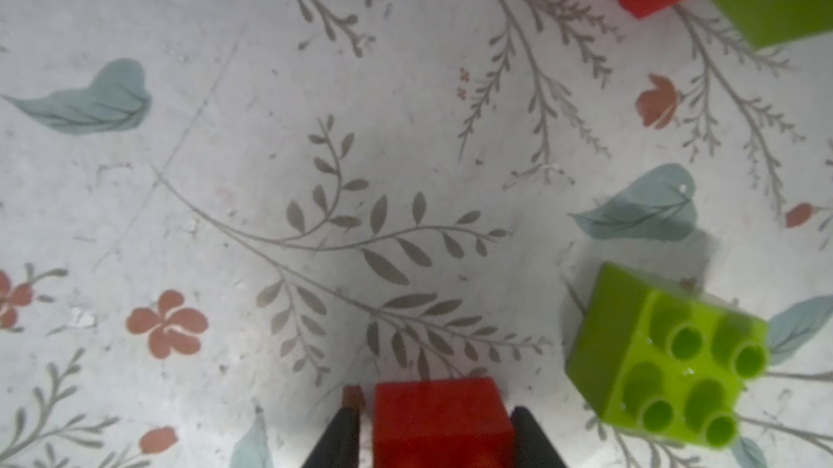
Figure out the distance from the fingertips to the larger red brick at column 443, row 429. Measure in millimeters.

13 mm

